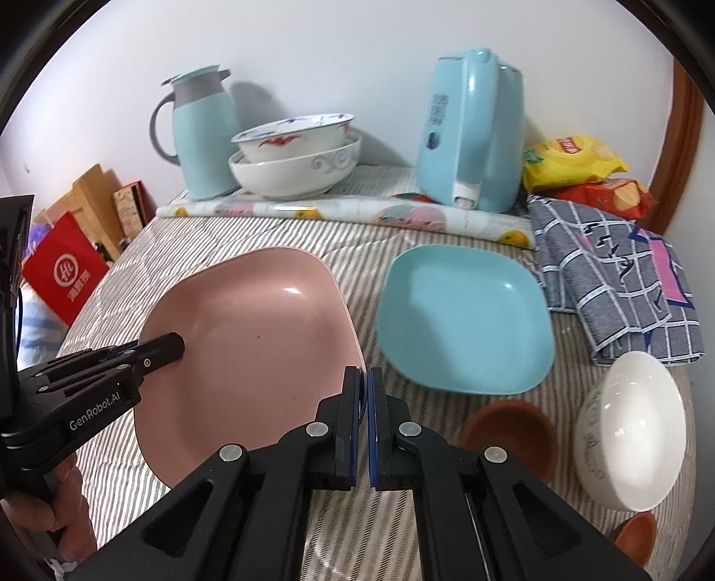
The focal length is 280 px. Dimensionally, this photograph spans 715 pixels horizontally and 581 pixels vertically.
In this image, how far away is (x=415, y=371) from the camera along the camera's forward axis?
0.639ft

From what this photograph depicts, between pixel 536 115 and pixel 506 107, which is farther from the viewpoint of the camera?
pixel 536 115

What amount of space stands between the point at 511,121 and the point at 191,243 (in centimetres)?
44.9

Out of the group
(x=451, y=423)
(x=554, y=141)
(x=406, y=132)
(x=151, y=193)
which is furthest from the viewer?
(x=151, y=193)

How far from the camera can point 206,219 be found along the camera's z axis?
377 millimetres

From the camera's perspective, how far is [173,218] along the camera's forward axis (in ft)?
1.296

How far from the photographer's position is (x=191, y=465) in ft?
0.390

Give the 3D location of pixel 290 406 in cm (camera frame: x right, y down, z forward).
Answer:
(-4.0, 5.8, 14.4)

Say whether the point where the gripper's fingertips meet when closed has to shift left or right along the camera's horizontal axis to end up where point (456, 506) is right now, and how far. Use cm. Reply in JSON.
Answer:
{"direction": "right", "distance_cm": 2.0}

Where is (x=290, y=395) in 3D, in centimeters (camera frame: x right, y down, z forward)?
(-4.1, 5.3, 14.8)

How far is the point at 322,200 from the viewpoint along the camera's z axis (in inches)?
12.74

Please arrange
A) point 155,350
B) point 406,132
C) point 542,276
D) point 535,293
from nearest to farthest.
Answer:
point 155,350 < point 535,293 < point 542,276 < point 406,132

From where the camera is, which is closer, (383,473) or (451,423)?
(383,473)

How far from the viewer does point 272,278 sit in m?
0.184

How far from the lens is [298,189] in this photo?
1.059ft

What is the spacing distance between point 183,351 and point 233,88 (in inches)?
19.83

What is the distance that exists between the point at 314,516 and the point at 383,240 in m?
0.274

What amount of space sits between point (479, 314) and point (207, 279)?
0.221 m

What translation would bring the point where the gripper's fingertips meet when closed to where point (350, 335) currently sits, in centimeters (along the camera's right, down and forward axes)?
(-0.7, -2.0, 1.1)

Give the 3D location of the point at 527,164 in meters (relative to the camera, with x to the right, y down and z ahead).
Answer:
(0.229, -0.192, 0.296)

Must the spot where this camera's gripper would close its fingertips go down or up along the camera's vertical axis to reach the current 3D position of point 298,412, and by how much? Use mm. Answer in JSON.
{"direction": "down", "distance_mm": 24}

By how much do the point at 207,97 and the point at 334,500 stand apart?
53.2 cm

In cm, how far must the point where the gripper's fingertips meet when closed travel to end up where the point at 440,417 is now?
8.7

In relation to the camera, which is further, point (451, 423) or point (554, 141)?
point (554, 141)

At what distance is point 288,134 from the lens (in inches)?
10.70

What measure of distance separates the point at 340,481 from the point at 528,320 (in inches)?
8.32

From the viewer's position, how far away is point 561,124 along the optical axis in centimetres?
29.2
